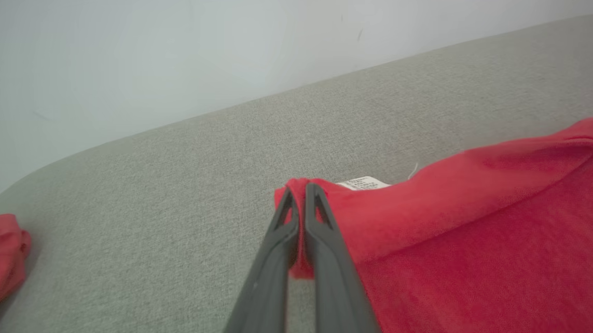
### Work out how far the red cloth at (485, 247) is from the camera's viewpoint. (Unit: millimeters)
The distance between the lens and the red cloth at (485, 247) is 134 mm.

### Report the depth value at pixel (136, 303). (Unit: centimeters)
Measured from the camera, pixel (136, 303) is 14 cm away.

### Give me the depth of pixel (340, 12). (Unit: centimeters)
Looking through the camera, pixel (340, 12) is about 44 cm away.

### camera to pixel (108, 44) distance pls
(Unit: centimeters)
The camera is separated from pixel (108, 44) by 38 cm.

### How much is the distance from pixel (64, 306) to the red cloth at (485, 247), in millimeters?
The straight-line distance between pixel (64, 306) and the red cloth at (485, 247) is 262 mm.

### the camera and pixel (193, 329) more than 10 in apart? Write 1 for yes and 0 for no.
0

